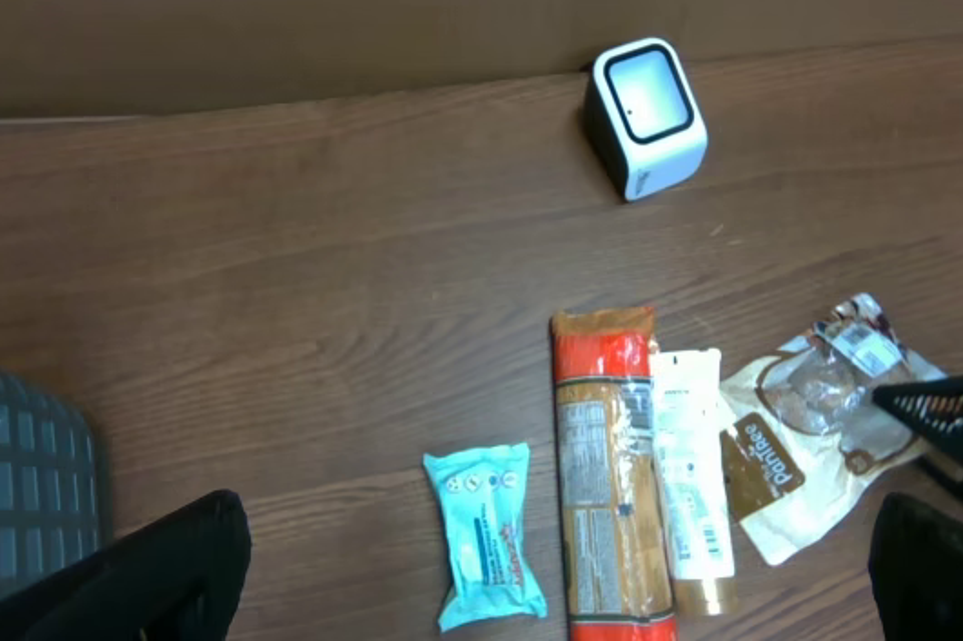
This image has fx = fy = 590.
what sideways move puts the gripper in line with the brown snack pouch located at <604, 340>?
right 0.045 m
I want to know how far the brown snack pouch located at <604, 340> is from the camera.
around 0.506 m
